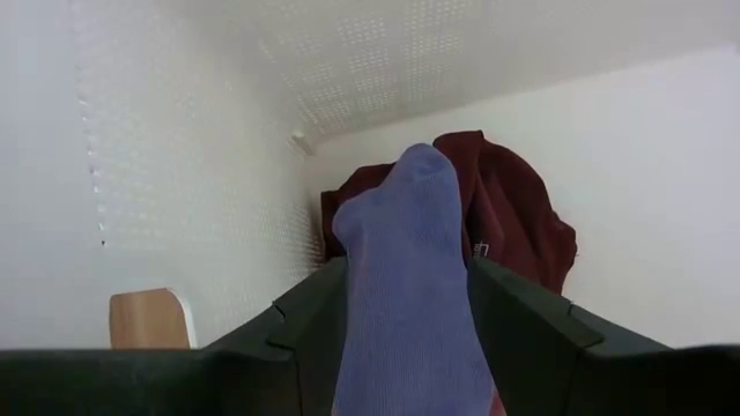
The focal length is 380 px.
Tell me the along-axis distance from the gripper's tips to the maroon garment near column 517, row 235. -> 10.9cm.
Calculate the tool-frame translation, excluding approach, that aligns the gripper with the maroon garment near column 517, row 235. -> 7.5cm right / 3.4cm down.
